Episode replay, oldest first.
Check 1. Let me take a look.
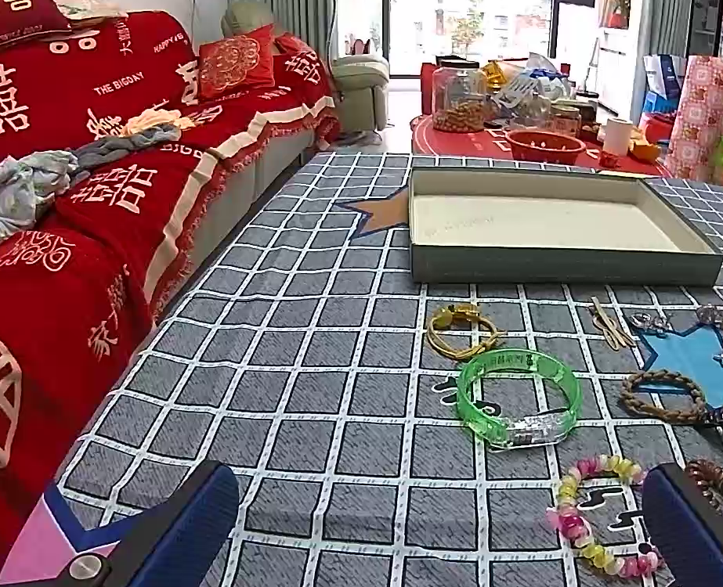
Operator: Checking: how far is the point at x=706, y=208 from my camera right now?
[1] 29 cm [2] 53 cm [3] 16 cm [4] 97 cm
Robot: 2
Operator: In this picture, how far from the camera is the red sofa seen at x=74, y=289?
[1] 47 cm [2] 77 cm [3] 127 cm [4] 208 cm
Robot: 2
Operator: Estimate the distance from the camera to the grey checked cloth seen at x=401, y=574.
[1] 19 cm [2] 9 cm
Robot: 1
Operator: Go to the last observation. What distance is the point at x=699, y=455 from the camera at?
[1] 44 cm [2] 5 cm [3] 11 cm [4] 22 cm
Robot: 4
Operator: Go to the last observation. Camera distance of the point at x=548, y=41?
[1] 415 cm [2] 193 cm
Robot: 1
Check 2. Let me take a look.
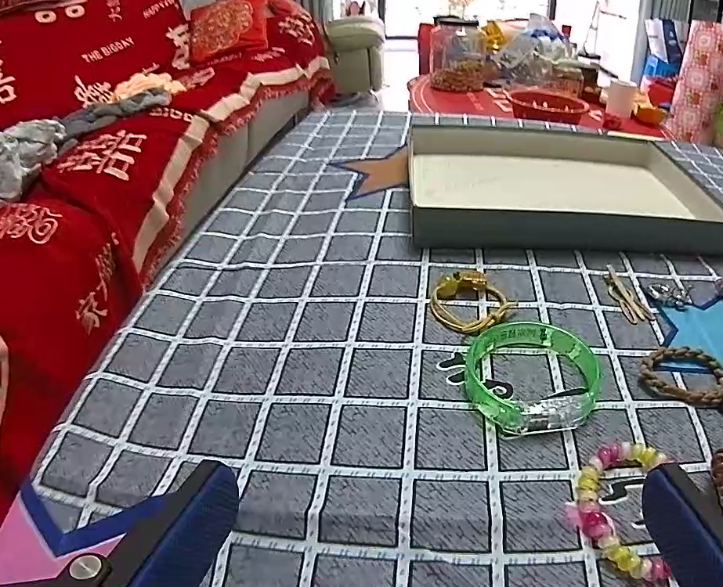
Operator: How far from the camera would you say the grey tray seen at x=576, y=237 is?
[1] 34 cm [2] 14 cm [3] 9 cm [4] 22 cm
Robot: 1
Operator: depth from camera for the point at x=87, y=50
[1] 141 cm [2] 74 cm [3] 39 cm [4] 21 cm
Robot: 1
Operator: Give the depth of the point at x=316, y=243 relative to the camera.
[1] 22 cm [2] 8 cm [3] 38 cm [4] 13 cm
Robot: 3
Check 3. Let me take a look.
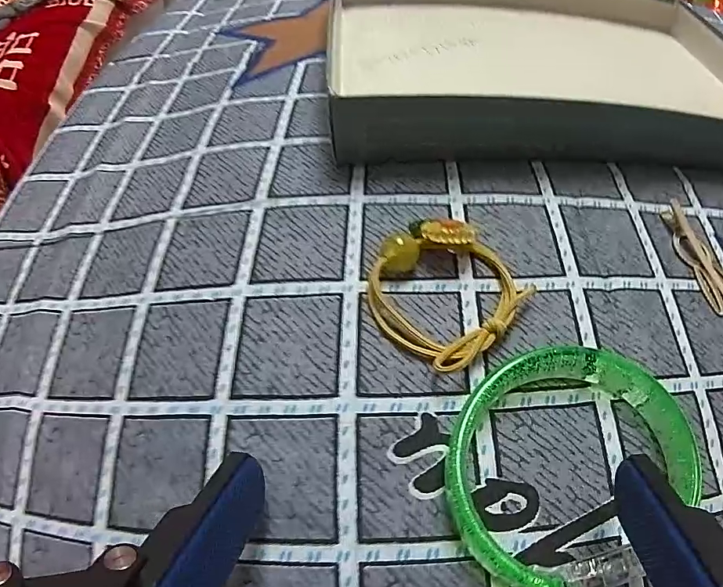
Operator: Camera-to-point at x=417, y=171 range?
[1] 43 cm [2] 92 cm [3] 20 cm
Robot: 3
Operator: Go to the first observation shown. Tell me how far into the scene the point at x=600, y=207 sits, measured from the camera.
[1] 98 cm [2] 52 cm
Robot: 2
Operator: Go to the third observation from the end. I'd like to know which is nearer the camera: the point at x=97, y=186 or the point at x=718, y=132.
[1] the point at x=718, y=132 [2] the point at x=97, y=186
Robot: 2
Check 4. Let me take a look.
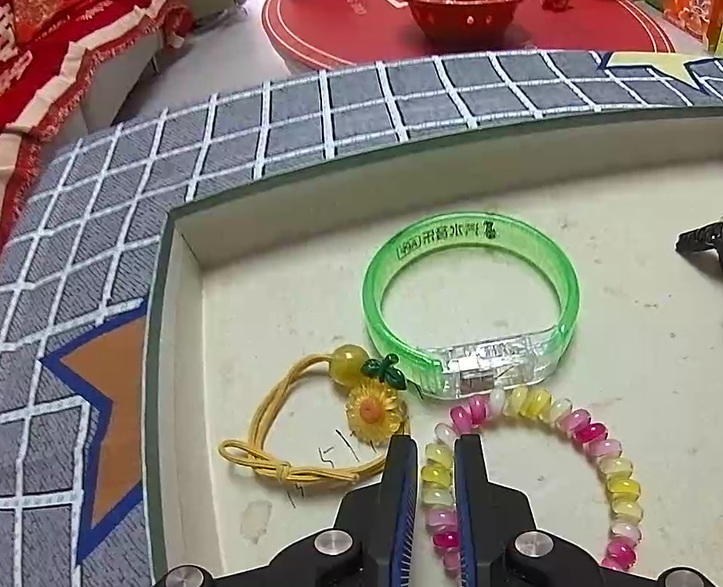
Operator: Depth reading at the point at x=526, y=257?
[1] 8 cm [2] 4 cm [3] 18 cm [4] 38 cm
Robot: 3
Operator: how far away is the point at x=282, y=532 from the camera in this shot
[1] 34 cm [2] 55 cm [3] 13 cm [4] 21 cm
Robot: 3
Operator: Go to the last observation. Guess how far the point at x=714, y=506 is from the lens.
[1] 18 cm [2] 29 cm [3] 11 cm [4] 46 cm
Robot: 3
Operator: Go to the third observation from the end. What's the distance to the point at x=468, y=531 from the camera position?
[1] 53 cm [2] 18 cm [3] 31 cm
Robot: 2
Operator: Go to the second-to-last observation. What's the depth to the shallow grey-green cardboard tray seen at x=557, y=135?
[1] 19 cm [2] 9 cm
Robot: 1
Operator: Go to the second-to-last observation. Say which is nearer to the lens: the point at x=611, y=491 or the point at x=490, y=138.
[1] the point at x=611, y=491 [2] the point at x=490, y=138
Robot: 1
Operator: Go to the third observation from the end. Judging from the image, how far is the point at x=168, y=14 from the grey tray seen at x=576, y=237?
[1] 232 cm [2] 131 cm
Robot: 1
